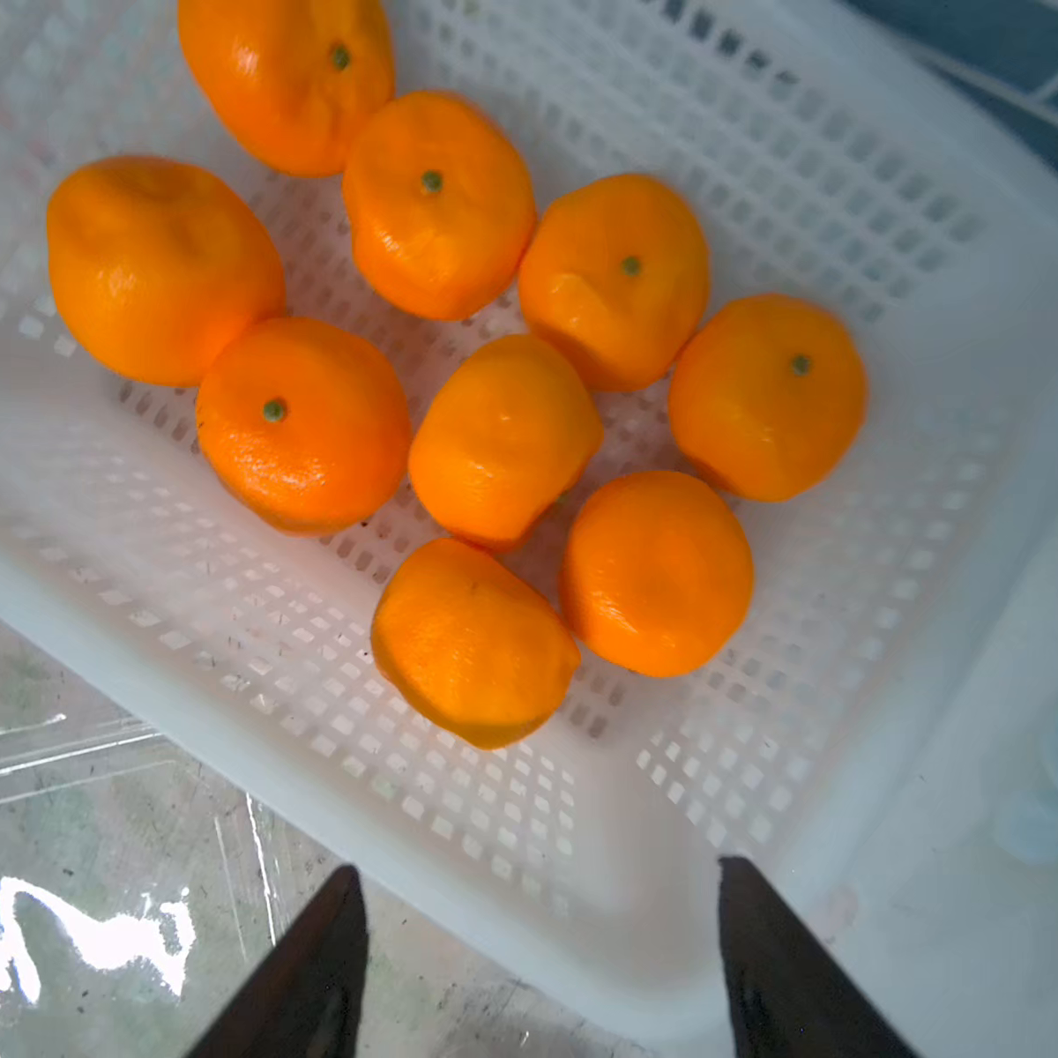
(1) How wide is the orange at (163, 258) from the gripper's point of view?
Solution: I'd put it at 7.1 cm.
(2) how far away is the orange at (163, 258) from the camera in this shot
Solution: Estimated at 19.9 cm.
